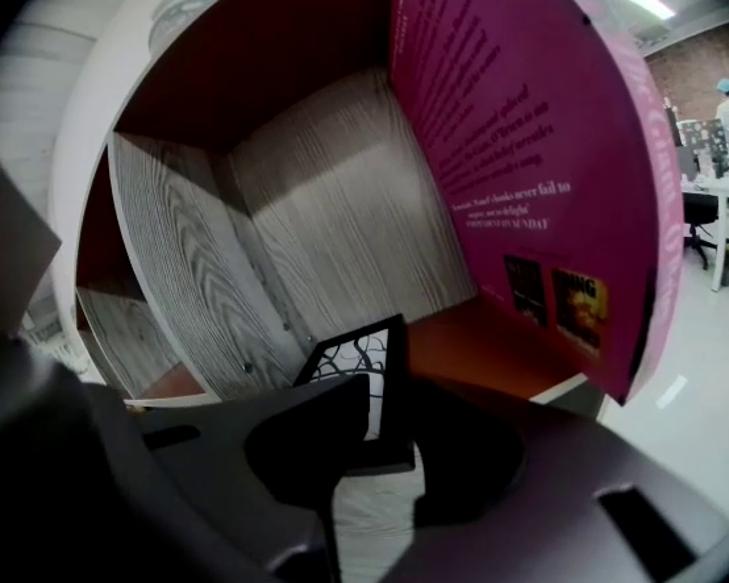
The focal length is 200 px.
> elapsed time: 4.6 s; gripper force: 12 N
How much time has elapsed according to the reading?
4.6 s
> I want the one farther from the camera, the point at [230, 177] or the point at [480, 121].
the point at [230, 177]
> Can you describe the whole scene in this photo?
A dark gripper reaches into a shelf unit with grey wood-grain and reddish-brown surfaces, where a black-framed object with a branching black-and-white pattern sits between its jaws. A large pink book with printed text stands on the right side of the shelf. Beyond it is a bright room with a white table, a dark chair and a pale, shiny floor.
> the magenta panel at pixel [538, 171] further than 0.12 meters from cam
no
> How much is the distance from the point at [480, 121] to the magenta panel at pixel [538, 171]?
0.04 meters
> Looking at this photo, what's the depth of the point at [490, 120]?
0.06 meters
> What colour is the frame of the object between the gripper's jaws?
The frame is black.
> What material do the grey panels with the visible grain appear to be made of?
Wood or wood-effect board
